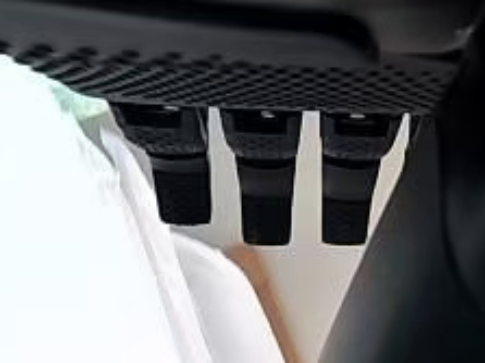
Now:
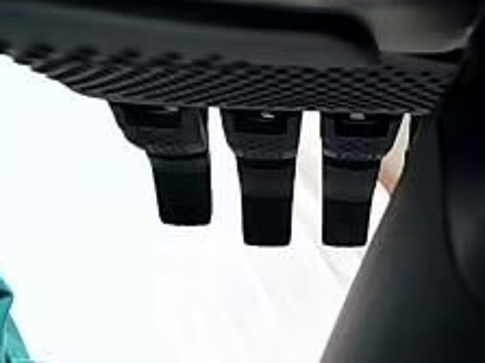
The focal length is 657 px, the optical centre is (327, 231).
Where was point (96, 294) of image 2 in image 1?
out of view
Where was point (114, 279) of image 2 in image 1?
out of view
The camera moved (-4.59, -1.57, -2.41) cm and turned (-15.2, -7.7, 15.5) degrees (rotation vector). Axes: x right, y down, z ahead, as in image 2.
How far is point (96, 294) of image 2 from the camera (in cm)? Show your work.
In image 1: out of view, so can't triangulate
Estimated depth ≈ 38.1 cm
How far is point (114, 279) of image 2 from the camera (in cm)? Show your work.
In image 1: out of view, so can't triangulate
Estimated depth ≈ 40.9 cm
